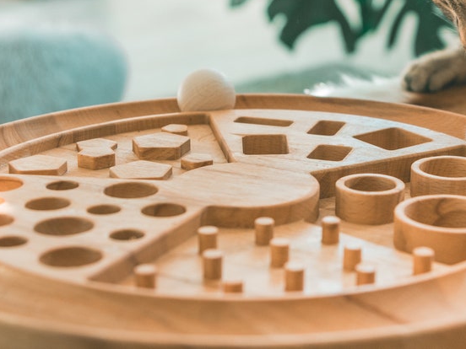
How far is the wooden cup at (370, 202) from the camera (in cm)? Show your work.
Endpoints: (335, 199), (403, 199)
Actual span ≈ 6.1 cm
Span in the image = 403 - 335 = 68 px
Focal length ≈ 760 px
Distance = focal length · actual span / span in the image = 760 · 6.1 / 68 = 68.2 cm
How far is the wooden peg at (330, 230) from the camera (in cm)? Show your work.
Endpoints: (330, 215), (330, 245)
Actual span ≈ 2.4 cm
Span in the image = 245 - 215 = 30 px
Distance = focal length · actual span / span in the image = 760 · 2.4 / 30 = 60.8 cm
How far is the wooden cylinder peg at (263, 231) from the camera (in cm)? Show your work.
Endpoints: (264, 216), (264, 246)
Actual span ≈ 2.3 cm
Span in the image = 246 - 216 = 30 px
Distance = focal length · actual span / span in the image = 760 · 2.3 / 30 = 58.3 cm
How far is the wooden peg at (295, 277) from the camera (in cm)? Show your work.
Endpoints: (293, 262), (293, 292)
Actual span ≈ 2.1 cm
Span in the image = 292 - 262 = 30 px
Distance = focal length · actual span / span in the image = 760 · 2.1 / 30 = 53.2 cm
